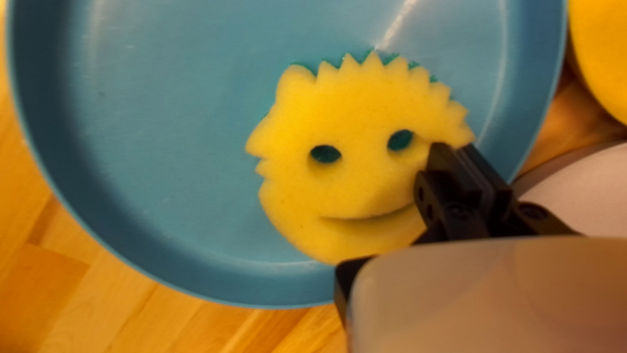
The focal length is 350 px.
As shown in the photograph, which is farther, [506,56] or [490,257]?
[506,56]

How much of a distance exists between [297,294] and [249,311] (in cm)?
4.8

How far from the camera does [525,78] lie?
0.19 m

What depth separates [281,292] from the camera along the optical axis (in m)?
0.21

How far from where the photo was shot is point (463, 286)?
2.69 inches

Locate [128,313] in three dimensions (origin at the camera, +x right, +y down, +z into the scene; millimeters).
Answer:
(-117, 89, 224)

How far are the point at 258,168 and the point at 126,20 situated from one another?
0.09 m

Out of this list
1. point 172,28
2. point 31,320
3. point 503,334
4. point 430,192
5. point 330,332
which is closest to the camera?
point 503,334

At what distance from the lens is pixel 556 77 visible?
17.8cm

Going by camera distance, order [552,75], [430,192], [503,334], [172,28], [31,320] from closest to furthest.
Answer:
[503,334] → [430,192] → [172,28] → [552,75] → [31,320]

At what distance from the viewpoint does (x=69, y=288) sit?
0.681ft

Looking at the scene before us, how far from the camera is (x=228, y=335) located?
0.815 feet

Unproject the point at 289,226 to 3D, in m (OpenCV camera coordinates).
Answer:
(-0.010, 0.025, 0.166)

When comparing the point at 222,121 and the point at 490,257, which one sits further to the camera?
the point at 222,121

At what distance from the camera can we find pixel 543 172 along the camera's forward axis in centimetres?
21.8

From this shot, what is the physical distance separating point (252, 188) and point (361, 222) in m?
0.07

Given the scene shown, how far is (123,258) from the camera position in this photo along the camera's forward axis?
176 mm

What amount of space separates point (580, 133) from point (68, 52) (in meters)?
0.30

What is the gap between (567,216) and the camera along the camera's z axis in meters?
0.26

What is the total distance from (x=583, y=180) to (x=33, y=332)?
0.38m

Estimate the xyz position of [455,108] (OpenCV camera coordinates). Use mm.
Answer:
(61, -28, 145)

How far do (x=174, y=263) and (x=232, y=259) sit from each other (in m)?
0.03
